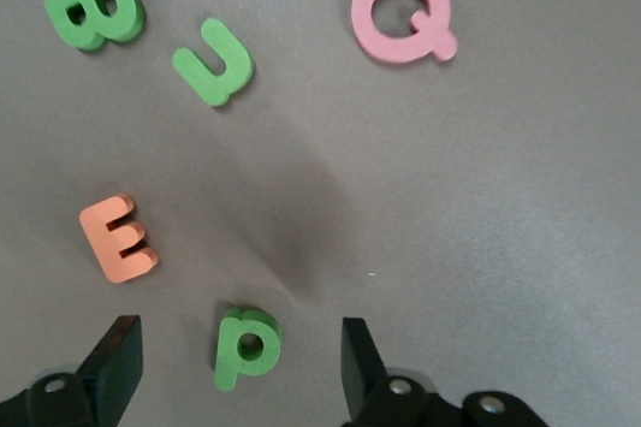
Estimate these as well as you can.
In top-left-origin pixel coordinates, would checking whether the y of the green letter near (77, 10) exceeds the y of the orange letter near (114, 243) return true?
no
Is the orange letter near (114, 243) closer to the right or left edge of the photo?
left
